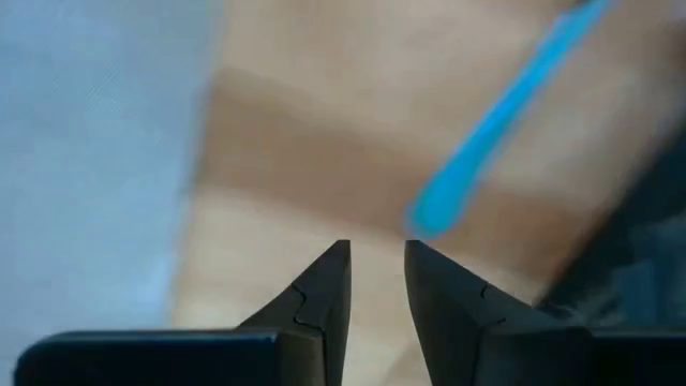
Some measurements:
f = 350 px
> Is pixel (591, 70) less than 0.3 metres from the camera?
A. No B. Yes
B.
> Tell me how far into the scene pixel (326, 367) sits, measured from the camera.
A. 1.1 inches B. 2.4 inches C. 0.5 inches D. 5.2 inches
B.
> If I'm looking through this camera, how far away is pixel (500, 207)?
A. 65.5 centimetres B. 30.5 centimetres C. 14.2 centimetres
C.
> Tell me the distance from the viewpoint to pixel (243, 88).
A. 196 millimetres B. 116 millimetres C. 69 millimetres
B.
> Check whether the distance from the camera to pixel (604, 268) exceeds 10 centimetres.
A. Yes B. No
A.
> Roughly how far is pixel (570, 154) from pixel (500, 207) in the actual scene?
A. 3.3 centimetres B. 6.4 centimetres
A.
